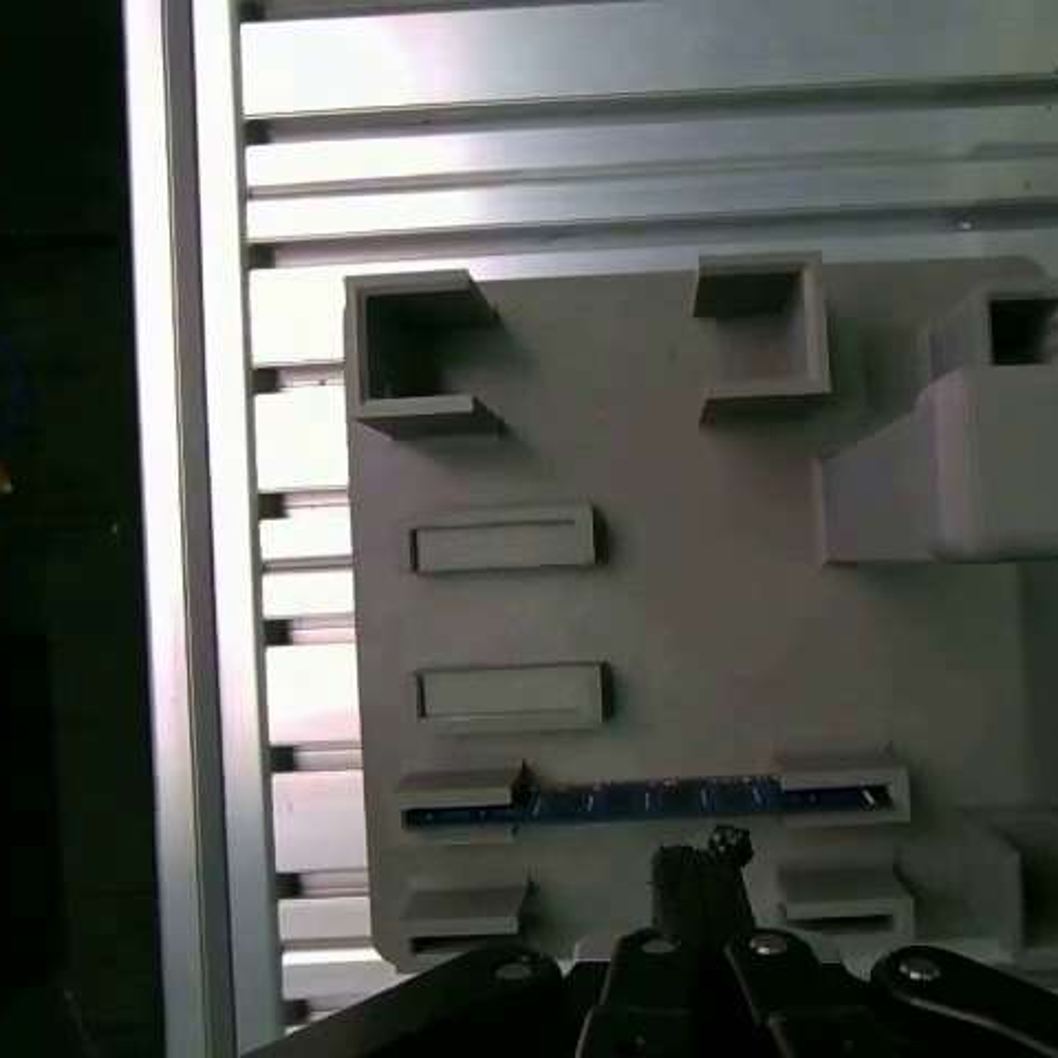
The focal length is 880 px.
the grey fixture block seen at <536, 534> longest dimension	0.054 metres
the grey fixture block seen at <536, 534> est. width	0.017 metres
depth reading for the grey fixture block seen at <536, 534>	0.255 metres
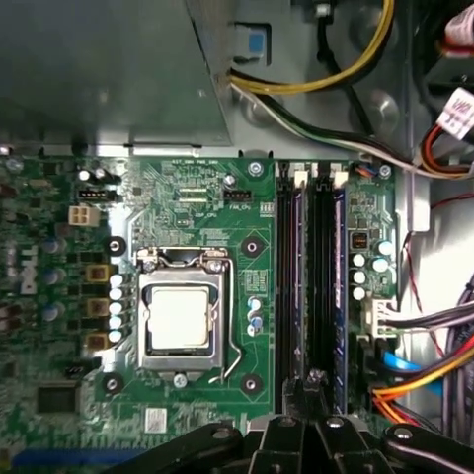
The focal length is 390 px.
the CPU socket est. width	0.049 metres
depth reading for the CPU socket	0.212 metres
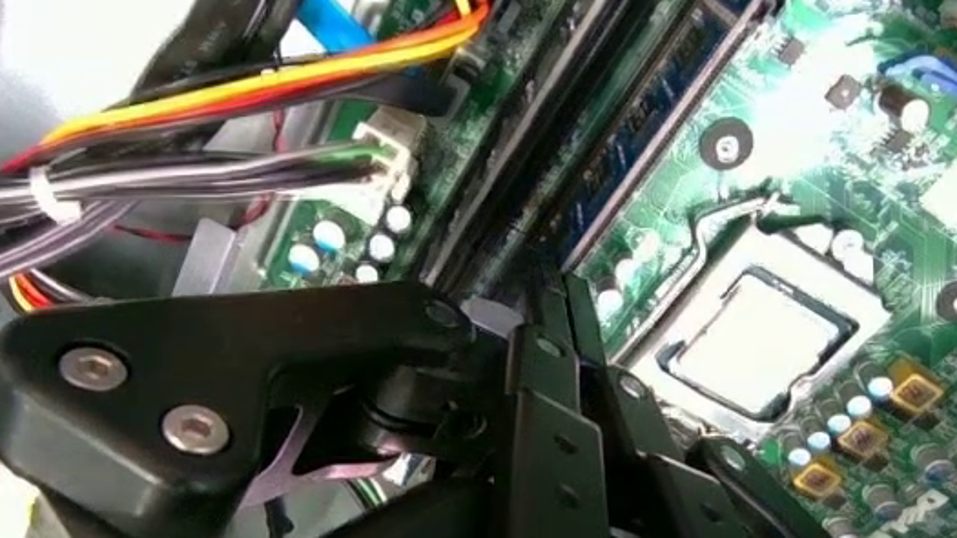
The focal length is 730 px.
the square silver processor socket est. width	0.055 metres
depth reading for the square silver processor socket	0.183 metres
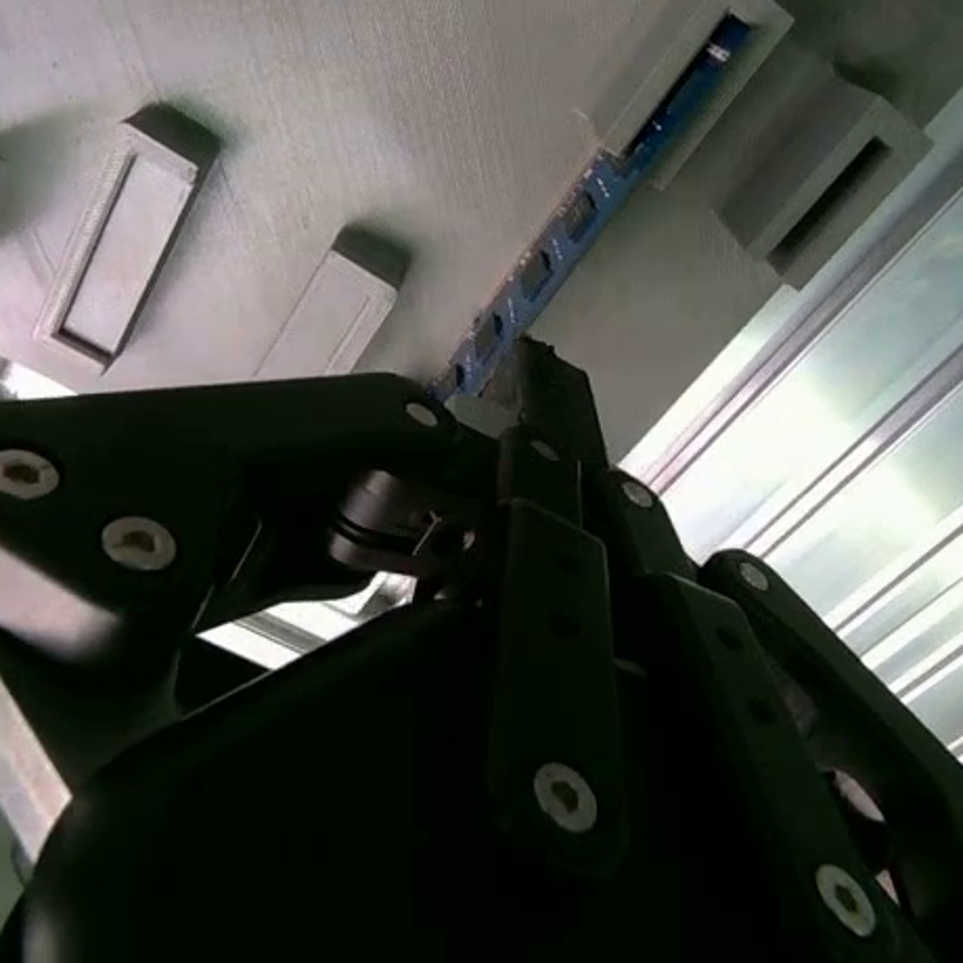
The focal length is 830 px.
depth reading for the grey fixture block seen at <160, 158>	0.165 metres
